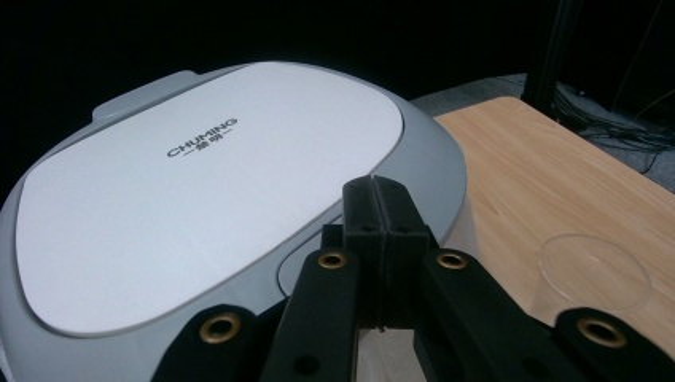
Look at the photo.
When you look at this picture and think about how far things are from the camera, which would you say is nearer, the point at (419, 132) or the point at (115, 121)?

point at (419, 132)

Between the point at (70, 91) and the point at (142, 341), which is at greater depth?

point at (70, 91)

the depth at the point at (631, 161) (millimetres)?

1254

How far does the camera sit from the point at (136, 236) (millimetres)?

128

